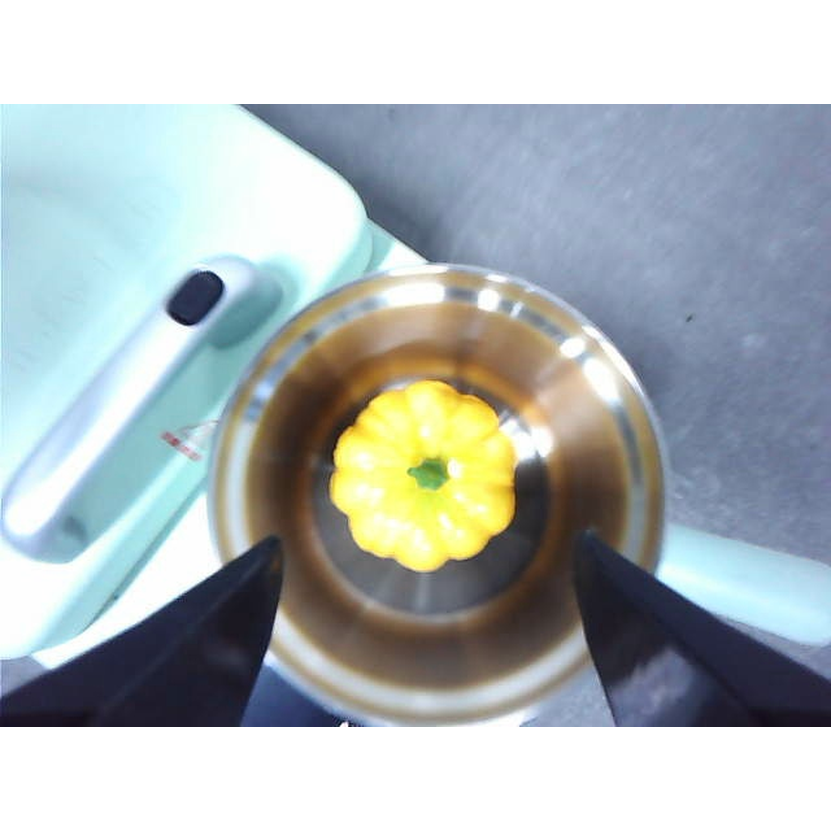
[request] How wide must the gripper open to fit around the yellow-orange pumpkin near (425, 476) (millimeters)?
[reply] Best guess: 71 mm.
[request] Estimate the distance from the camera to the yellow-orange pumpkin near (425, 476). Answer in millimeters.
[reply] Approximately 230 mm.
